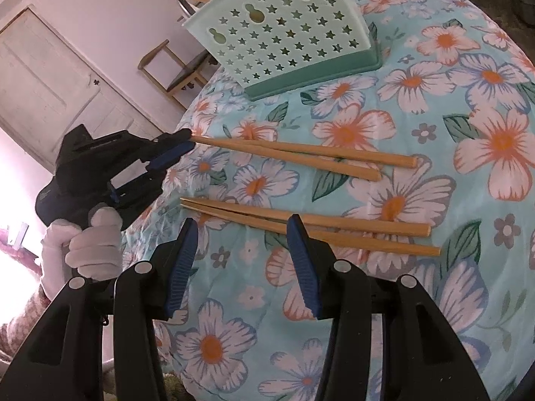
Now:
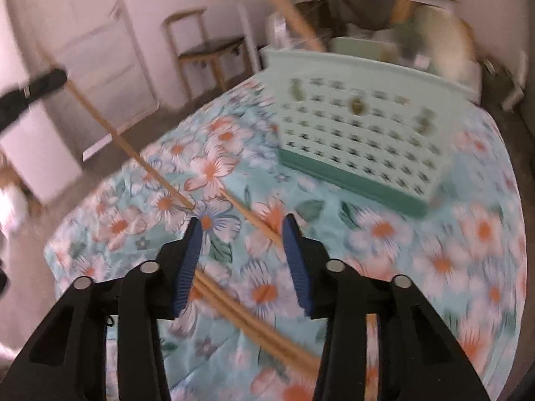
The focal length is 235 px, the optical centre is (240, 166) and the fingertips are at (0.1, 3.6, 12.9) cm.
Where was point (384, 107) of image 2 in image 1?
[271, 1]
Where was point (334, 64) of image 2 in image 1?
out of view
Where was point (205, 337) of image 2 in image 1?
[219, 248]
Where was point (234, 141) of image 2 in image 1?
[209, 106]
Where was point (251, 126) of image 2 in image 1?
[220, 90]
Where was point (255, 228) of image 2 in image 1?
[240, 150]
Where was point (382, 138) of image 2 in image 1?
[291, 24]
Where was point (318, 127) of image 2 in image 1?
[249, 51]
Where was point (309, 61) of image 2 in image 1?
[208, 11]
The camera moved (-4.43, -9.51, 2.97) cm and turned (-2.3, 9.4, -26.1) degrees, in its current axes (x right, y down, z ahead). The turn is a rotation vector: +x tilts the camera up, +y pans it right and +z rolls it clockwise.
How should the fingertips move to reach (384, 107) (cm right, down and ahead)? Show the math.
In image 1: (271, 1)
Lens distortion: too large to triangulate
Depth ≈ 15.5 cm
Right of the camera ≈ 11.3 cm
Down from the camera ≈ -4.6 cm
From the fingertips = (right, down, depth) - fingertips = (11.3, -4.6, 15.5) - (0.1, 3.6, 12.9) = (11.2, -8.2, 2.6) cm
Would closing now pinch that exact spot? no
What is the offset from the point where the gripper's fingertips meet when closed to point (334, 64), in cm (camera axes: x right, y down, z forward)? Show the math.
In image 1: out of view, so can't triangulate
Depth ≈ 16.2 cm
Right of the camera ≈ 7.5 cm
Down from the camera ≈ -8.0 cm
From the fingertips = (right, down, depth) - fingertips = (7.5, -8.0, 16.2) - (0.1, 3.6, 12.9) = (7.4, -11.6, 3.3) cm
Would closing now pinch that exact spot? no
